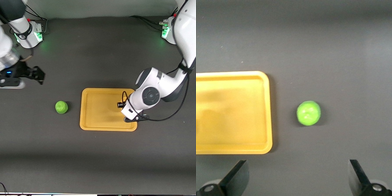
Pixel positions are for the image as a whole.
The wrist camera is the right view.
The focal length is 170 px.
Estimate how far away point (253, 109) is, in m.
0.56
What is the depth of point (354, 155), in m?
0.56
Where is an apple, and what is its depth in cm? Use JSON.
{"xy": [309, 113], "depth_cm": 48.0}
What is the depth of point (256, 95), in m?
0.55
